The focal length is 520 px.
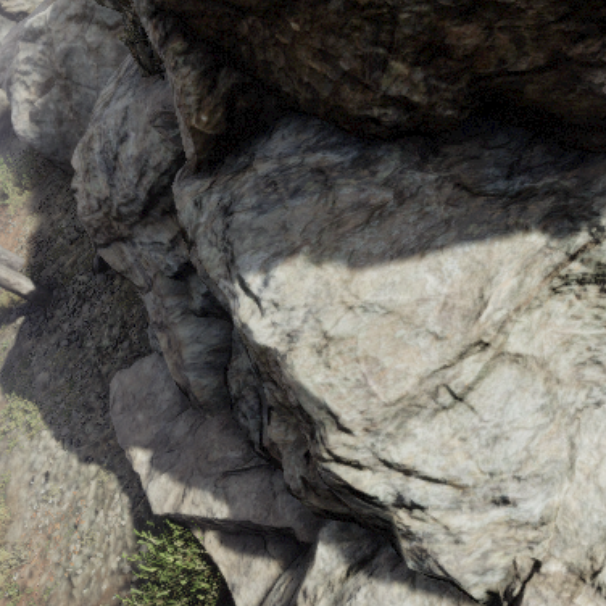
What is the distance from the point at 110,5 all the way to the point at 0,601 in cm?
897

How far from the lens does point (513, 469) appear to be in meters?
3.56

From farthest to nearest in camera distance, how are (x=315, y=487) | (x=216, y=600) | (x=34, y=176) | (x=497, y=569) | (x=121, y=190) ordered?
(x=34, y=176), (x=121, y=190), (x=216, y=600), (x=315, y=487), (x=497, y=569)

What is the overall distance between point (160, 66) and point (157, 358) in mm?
4062

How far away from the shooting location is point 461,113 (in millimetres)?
3585

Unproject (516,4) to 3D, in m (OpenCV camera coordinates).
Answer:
(1.13, -1.57, 2.67)

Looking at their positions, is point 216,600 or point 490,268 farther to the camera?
point 216,600

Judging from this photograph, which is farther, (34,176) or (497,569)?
(34,176)

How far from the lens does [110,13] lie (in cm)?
1178

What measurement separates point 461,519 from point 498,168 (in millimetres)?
2606

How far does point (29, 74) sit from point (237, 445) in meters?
12.3

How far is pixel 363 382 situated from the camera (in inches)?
145

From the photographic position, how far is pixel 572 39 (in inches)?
107

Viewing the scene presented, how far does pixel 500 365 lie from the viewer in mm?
3598

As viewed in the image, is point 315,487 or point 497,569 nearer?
point 497,569

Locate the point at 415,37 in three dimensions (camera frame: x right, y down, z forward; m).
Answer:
(0.71, -1.64, 3.20)

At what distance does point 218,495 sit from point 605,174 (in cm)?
500

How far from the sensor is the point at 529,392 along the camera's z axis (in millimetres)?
3576

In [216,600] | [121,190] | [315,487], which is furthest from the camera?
[121,190]

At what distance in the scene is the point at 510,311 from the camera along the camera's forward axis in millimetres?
3633

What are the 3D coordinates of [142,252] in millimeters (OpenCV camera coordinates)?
(-2219, -702, 7535)

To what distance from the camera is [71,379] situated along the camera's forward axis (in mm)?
10111

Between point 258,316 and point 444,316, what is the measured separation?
1437mm
